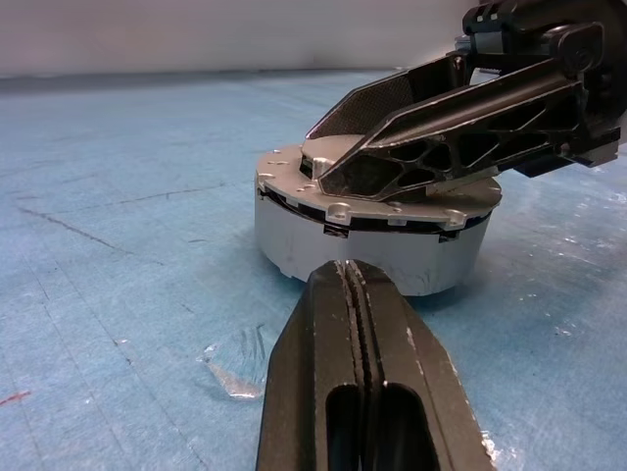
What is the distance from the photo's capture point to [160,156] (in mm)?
288

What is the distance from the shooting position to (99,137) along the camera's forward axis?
1.056ft

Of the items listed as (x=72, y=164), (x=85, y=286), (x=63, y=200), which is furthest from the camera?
(x=72, y=164)

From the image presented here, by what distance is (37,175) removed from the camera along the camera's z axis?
0.242m

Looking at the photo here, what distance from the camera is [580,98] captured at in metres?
0.106

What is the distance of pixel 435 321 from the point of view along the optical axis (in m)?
0.138

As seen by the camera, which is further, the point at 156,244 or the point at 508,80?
the point at 156,244

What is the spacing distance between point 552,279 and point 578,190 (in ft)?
0.503

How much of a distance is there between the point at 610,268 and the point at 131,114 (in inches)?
16.72

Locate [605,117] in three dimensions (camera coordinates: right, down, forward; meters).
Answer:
(0.097, -0.040, 0.125)

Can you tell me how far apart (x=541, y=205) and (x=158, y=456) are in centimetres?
25.6

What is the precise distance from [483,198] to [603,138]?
0.047m

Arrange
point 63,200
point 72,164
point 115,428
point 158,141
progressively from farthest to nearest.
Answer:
point 158,141, point 72,164, point 63,200, point 115,428

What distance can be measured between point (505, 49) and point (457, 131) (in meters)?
0.049

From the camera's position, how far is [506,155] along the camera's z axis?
110 mm

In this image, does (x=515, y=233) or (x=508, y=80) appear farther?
(x=515, y=233)

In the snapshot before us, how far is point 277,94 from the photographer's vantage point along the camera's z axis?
55.4 centimetres

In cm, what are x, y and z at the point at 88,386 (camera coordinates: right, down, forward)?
(-6.2, 4.1, 10.7)

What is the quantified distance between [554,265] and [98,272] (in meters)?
0.206

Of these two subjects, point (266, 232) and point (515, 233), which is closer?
point (266, 232)

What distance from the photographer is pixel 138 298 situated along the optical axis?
0.463ft

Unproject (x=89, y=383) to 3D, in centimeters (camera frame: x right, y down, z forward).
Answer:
(-6.3, 4.1, 10.8)

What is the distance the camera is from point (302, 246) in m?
0.133
